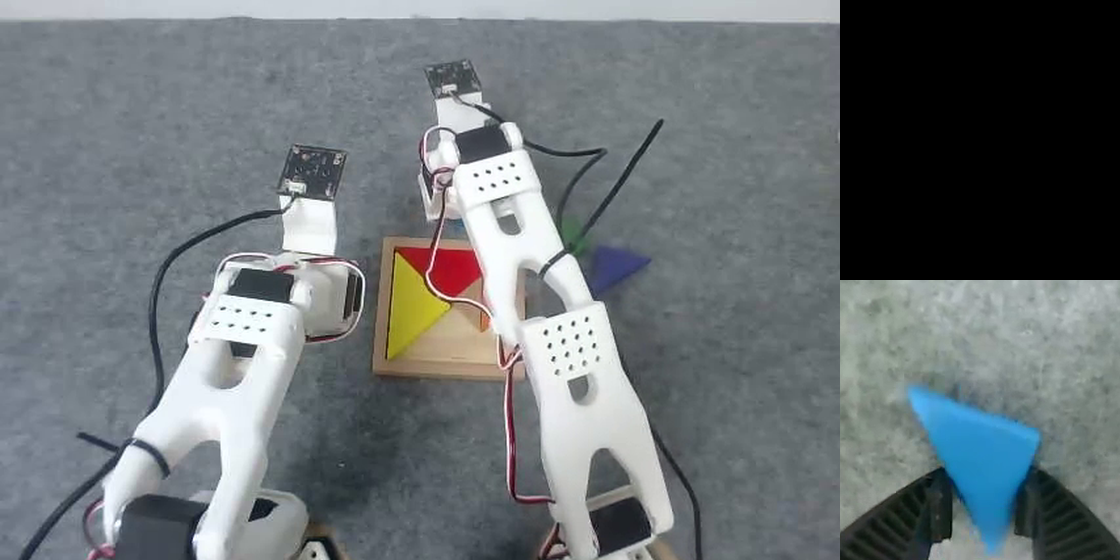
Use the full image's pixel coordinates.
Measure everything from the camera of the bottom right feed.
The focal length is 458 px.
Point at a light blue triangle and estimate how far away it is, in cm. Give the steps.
Position in the image: (978, 443)
Edges: (946, 473), (1031, 428)
Size in the image = sqrt((1031 - 946)^2 + (473 - 428)^2) = 96 px
Actual size: about 2.4 cm
Depth = focal length * actual size / size in the image = 458 * 2.4 / 96 = 11.5 cm
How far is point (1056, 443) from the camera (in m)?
0.116
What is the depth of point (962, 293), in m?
0.110
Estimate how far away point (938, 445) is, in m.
0.111
